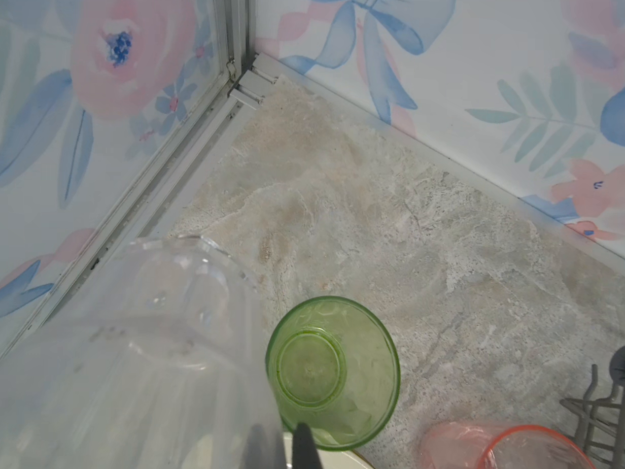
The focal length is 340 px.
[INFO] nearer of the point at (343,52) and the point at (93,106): the point at (93,106)
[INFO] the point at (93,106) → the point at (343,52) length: 24.2 centimetres
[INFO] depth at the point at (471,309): 33.2 centimetres
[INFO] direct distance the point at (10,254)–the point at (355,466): 30.3 centimetres
